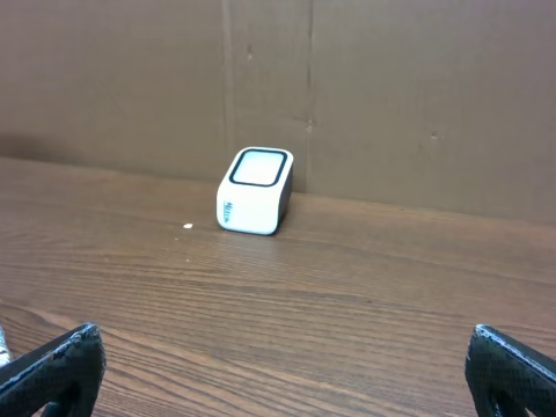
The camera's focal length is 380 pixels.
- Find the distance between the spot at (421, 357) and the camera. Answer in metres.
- 0.325 metres.
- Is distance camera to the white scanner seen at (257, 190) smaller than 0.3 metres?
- No.
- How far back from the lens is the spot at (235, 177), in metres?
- 0.531 metres.
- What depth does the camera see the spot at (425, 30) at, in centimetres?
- 49.3 centimetres.
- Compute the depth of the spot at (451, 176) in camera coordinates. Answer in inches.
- 22.1 inches.
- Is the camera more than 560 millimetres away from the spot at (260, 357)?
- No.
